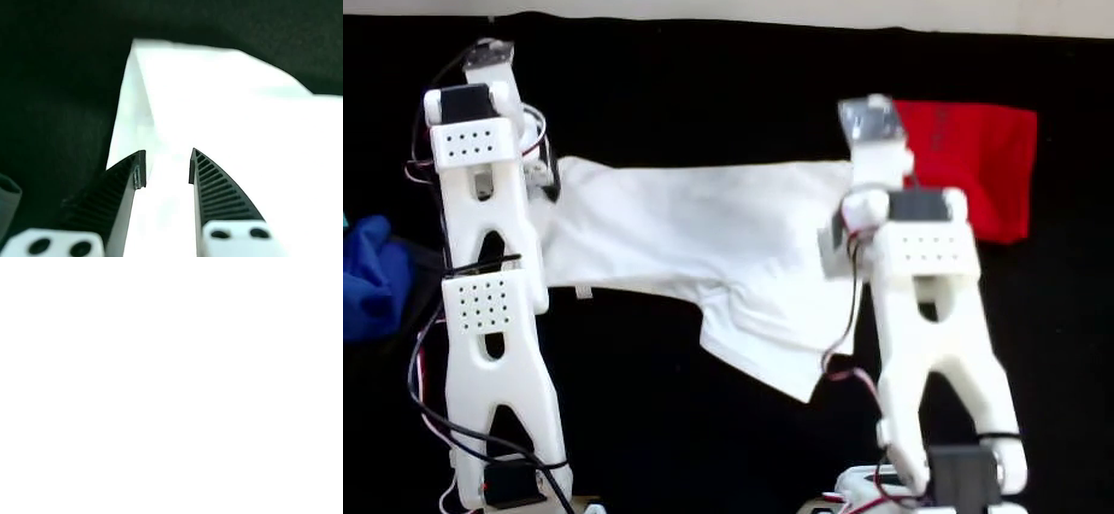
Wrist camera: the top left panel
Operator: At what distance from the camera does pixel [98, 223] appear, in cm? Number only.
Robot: 8.0
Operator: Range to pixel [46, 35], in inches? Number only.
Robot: 6.1
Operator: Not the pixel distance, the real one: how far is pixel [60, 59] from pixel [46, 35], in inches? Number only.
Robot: 0.6
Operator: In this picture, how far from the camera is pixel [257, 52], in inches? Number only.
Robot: 6.5
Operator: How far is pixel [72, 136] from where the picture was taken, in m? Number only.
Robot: 0.171
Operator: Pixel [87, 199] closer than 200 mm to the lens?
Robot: Yes.
